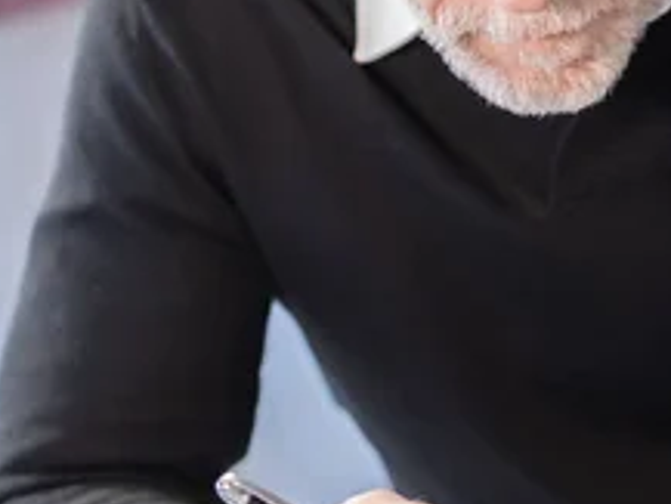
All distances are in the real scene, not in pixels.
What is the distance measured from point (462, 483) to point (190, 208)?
0.25 m

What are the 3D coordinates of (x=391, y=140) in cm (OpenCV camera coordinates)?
(3, -7, 146)

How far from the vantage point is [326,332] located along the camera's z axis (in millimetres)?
1538

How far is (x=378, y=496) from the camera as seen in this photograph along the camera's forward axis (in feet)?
3.49

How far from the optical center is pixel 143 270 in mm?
1444

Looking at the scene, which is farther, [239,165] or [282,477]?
[282,477]

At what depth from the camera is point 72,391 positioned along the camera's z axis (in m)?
1.39

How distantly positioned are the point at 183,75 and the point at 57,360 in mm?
192

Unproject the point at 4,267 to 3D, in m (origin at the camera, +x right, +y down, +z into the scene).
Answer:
(-0.40, 0.02, 2.93)

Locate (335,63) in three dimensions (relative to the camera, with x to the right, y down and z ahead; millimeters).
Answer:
(0, -112, 1458)

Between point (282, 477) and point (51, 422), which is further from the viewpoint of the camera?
point (282, 477)

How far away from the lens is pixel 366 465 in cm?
275

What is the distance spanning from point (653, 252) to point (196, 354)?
277 mm

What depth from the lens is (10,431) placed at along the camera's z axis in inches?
54.5

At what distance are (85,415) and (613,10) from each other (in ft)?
1.23

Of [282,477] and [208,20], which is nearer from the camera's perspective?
[208,20]

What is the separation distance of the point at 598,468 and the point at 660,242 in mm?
150

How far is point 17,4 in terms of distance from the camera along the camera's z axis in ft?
9.23

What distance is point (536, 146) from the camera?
143 cm

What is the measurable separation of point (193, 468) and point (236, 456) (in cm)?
4

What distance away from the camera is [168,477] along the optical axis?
56.0 inches
